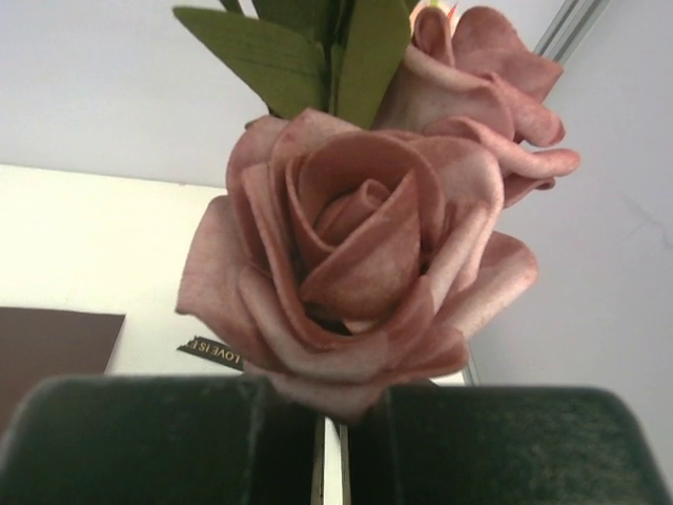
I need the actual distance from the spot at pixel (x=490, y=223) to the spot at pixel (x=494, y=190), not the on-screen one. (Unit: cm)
0.7

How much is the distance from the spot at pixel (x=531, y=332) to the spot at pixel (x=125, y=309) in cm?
50.5

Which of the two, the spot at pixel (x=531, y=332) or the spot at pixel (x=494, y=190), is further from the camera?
spot at pixel (x=531, y=332)

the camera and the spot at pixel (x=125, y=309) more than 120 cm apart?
no

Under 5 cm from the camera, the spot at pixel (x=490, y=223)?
no

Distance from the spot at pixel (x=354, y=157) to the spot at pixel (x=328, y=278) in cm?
2.4

